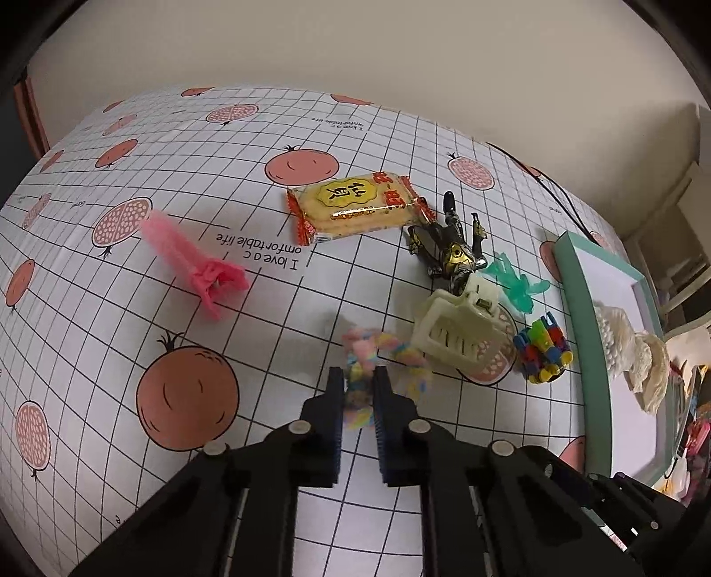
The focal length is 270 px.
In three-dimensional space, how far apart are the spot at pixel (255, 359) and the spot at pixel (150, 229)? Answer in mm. I get 117 millimetres.
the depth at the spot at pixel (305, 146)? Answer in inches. The depth is 9.4 inches.
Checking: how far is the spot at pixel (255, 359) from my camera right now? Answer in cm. 14.2 centimetres from the camera.
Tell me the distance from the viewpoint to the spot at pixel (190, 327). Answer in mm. Somewhere near 142 millimetres.
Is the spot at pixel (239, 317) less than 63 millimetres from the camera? no
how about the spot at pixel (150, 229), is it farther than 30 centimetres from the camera no
